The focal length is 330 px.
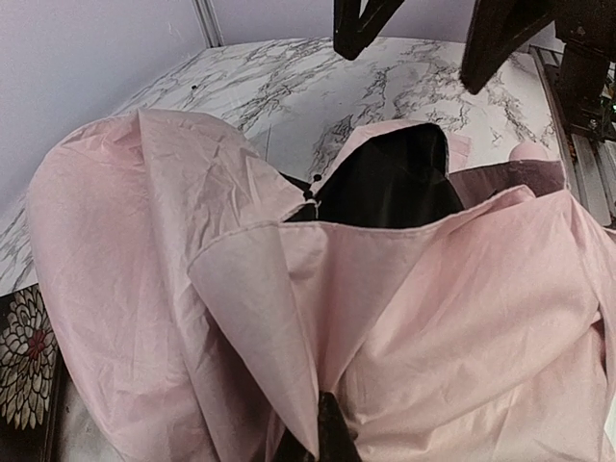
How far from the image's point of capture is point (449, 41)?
0.494 m

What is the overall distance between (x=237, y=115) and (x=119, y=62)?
0.406 metres

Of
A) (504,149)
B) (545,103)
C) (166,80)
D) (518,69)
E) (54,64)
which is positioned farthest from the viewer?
(166,80)

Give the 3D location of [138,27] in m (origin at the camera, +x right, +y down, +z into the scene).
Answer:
(-0.377, -0.451, 0.527)

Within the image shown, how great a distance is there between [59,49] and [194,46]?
0.354 metres

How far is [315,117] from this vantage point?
0.328 metres

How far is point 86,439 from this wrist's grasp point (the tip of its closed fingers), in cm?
17.4

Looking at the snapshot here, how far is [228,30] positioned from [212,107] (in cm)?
45.7

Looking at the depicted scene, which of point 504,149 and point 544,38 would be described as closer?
point 504,149

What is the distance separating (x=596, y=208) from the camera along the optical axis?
192 mm

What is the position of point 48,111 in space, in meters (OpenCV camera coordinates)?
(-0.484, -0.230, 0.424)

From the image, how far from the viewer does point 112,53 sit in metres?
0.500

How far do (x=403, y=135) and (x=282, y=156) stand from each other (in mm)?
178

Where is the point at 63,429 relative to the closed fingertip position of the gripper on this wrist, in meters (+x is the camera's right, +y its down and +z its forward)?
(-0.173, 0.079, 0.056)

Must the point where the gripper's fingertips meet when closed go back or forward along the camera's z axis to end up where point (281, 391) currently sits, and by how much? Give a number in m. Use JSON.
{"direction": "back", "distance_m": 0.018}

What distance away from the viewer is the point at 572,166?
22.5 cm

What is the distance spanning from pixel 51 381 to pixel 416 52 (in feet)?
1.891

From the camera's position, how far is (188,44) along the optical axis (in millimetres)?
659

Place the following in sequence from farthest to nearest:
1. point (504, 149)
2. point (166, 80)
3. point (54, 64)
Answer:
1. point (166, 80)
2. point (54, 64)
3. point (504, 149)

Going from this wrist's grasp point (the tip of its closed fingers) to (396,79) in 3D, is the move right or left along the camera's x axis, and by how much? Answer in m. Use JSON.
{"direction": "right", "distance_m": 0.101}

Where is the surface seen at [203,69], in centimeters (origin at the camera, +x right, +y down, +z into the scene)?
(-21.3, -32.3, 54.6)

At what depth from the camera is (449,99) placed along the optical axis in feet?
1.034

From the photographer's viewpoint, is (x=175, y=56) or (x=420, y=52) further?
(x=175, y=56)

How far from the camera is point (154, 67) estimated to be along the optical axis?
1.978ft

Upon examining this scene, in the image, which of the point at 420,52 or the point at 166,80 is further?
the point at 166,80

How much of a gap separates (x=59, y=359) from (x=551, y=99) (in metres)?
0.554

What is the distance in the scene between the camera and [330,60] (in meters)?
0.444
